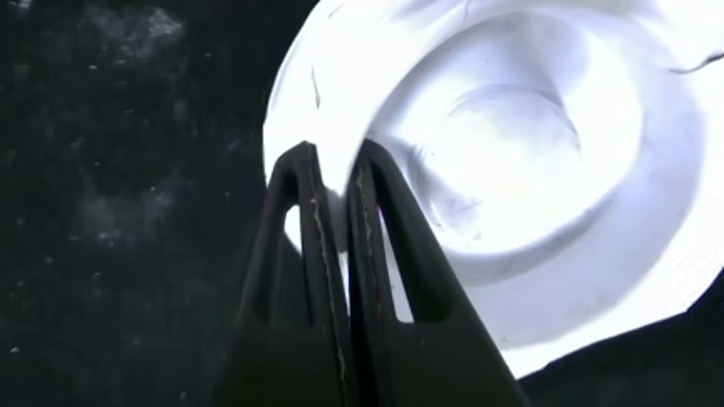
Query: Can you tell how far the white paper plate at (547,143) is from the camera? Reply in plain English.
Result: Maybe 13.2 cm.
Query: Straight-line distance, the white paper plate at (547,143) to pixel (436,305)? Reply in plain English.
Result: Straight line: 6.7 cm.
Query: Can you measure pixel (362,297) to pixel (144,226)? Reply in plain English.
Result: The distance is about 9.1 cm.
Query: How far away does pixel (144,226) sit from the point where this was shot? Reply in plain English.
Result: Maybe 14.6 cm.
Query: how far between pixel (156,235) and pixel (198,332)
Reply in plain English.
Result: Roughly 3.5 cm.
